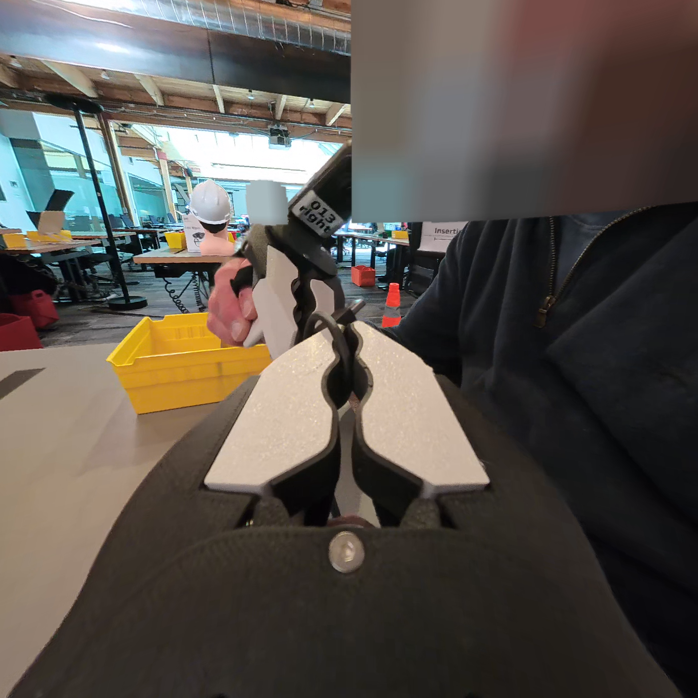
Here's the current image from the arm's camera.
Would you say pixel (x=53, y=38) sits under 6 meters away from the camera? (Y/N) Y
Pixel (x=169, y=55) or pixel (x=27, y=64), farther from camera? Pixel (x=27, y=64)
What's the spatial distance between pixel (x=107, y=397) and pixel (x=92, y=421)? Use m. Approximately 0.07 meters
